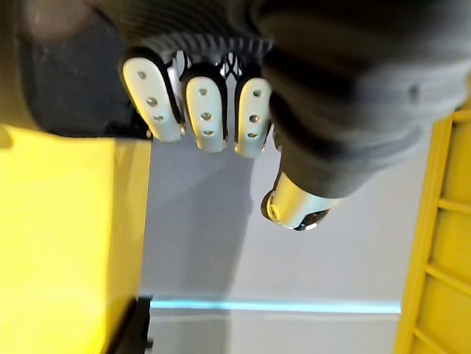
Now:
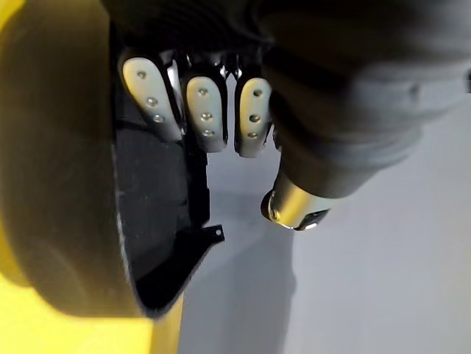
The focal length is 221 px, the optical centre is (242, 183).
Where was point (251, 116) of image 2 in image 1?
on the gripper
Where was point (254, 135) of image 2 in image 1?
on the gripper
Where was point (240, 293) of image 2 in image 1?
[203, 218]
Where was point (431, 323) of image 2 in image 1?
[360, 242]
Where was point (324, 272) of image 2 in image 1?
hidden
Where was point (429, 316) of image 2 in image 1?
[359, 237]
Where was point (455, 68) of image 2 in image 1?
on the gripper
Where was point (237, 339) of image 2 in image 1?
[200, 255]
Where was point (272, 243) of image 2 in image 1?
[234, 175]
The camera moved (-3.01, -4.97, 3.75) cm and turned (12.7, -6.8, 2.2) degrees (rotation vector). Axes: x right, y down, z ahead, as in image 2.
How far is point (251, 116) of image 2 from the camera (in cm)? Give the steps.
Match in image 1: it moves with the camera, so can't triangulate
Depth: about 9.8 cm
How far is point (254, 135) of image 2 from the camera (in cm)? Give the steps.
Match in image 1: it moves with the camera, so can't triangulate
Depth: about 10.8 cm
